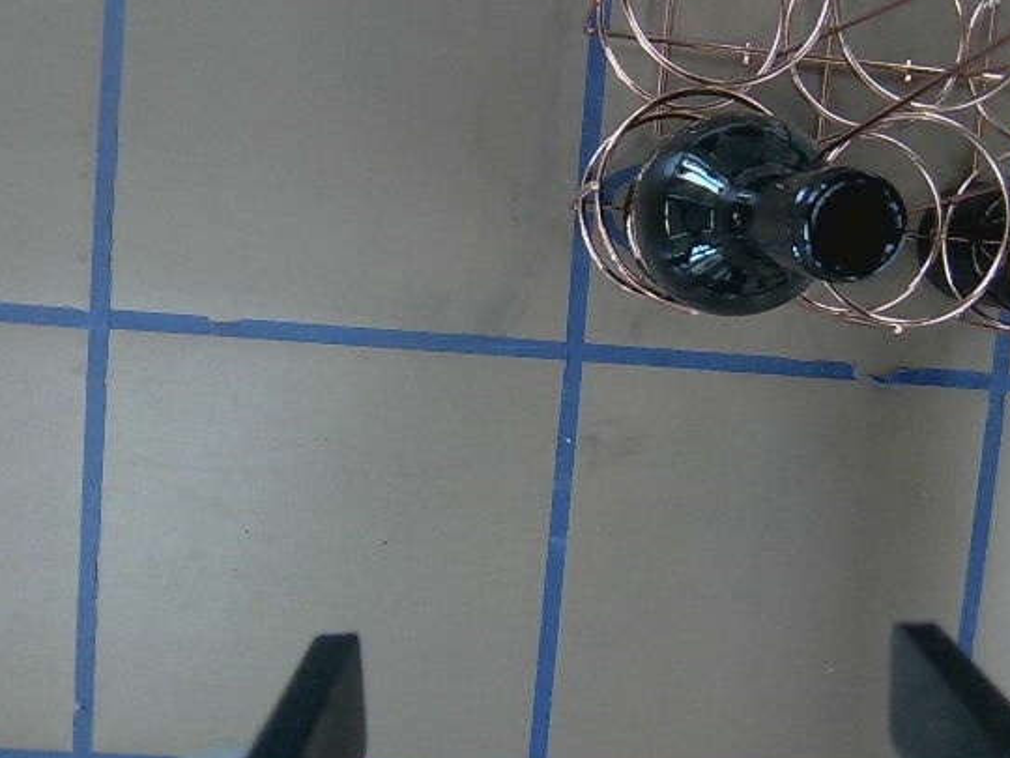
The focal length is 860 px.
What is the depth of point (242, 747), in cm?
46.8
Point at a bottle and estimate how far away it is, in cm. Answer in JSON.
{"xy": [741, 218], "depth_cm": 26.7}
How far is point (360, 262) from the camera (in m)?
0.45
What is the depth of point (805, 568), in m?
0.48
